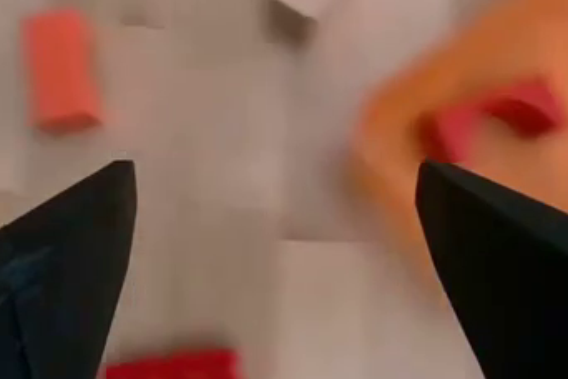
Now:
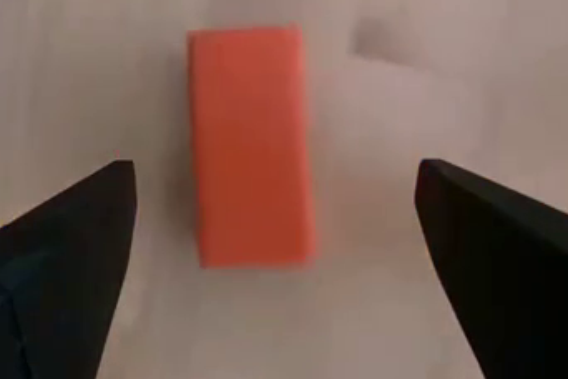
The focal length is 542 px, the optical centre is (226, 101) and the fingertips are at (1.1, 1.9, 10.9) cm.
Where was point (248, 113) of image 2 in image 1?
[53, 49]
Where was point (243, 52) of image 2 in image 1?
[51, 24]
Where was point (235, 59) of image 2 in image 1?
[46, 27]
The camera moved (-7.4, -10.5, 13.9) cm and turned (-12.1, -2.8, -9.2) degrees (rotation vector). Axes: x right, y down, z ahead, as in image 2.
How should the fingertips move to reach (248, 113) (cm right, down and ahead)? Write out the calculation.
Same point in image 1: (53, 49)
Lens distortion: small
Without the rotation = (53, 49) rotated by (12.1, 2.8, 9.2) degrees = (94, -95)
Disparity in y = -95 − 113 = -208 px
Pixels from centre = -95 − 101 = -196 px
Depth = (focal length × move down − pixels from centre × move ahead) / disparity = (542 × (-10.5) − (-196) × 13.9) / (-208) = (-5691 − (-2724.4)) / (-208) = -2966.6 / (-208) = 14.3 cm
Right of the camera = (x − centre x) × depth / focal length = (248 − 226) × 14.3 / 542 = 0.6 cm
Down from the camera = (y − centre y) × depth / focal length = (113 − 101) × 14.3 / 542 = 0.3 cm
From the fingertips = (right, down, depth) − fingertips = (0.6, 0.3, 14.3) − (1.1, 1.9, 10.9) = (-0.5, -1.6, 3.4) cm
If I closed now, would that point be between the fingertips? no
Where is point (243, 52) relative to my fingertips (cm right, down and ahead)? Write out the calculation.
Same point in image 1: (51, 24)
Lens distortion: small
Without the rotation = (51, 24) rotated by (12.1, 2.8, 9.2) degrees = (95, -123)
Disparity in y = -123 − 52 = -175 px
Pixels from centre = -123 − 101 = -224 px
Depth = (focal length × move down − pixels from centre × move ahead) / disparity = (542 × (-10.5) − (-224) × 13.9) / (-175) = (-5691 − (-3113.6)) / (-175) = -2577.4 / (-175) = 14.7 cm
Right of the camera = (x − centre x) × depth / focal length = (243 − 226) × 14.7 / 542 = 0.5 cm
Down from the camera = (y − centre y) × depth / focal length = (52 − 101) × 14.7 / 542 = -1.3 cm
From the fingertips = (right, down, depth) − fingertips = (0.5, -1.3, 14.7) − (1.1, 1.9, 10.9) = (-0.6, -3.2, 3.8) cm
If I closed now, would that point be between the fingertips? no
